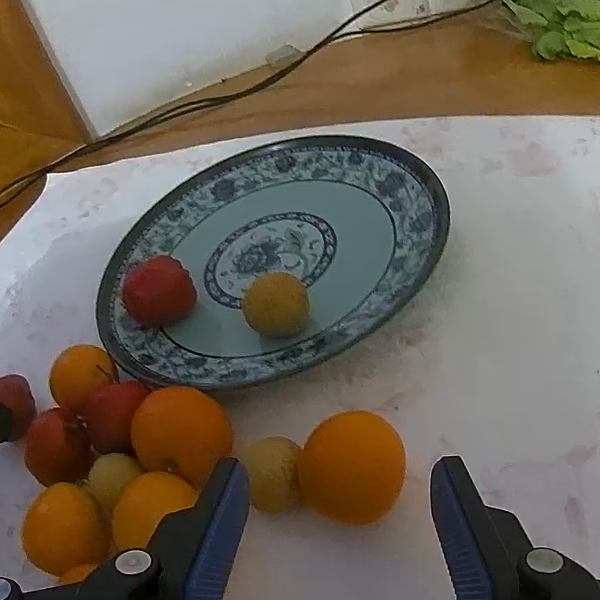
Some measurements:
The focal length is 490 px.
Q: Not the pixel distance, the real one: how far is the orange fruit at pixel x=352, y=467 from the yellowish fruit at pixel x=269, y=460 (metres)?
A: 0.029 m.
Q: farther from camera: the blue patterned plate or the yellowish fruit at pixel x=269, y=460?
A: The blue patterned plate.
Q: Planning a pinch grasp on the orange fruit at pixel x=352, y=467: how wide is it (metres)?
A: 0.031 m.
